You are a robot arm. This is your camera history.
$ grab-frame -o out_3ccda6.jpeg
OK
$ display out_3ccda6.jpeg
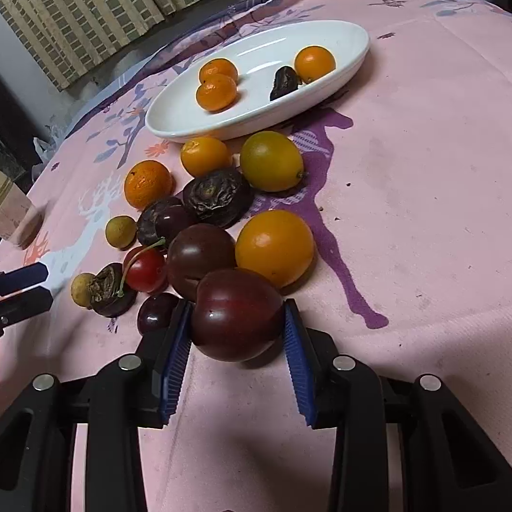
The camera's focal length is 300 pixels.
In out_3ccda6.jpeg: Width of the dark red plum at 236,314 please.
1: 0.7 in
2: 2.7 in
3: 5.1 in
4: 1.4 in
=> 4: 1.4 in
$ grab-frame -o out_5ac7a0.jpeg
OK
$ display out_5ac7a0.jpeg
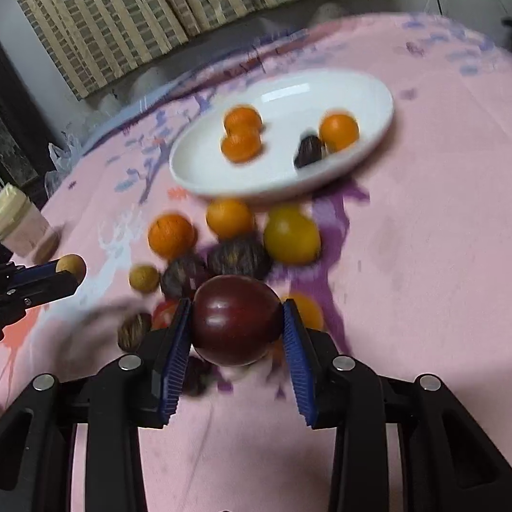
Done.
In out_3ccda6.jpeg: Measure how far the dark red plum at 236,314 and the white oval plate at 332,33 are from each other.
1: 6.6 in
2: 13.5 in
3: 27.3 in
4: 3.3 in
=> 2: 13.5 in
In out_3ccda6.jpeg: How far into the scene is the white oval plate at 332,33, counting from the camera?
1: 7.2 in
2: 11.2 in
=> 2: 11.2 in
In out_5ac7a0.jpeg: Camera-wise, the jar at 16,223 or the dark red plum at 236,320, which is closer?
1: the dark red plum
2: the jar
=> 1: the dark red plum
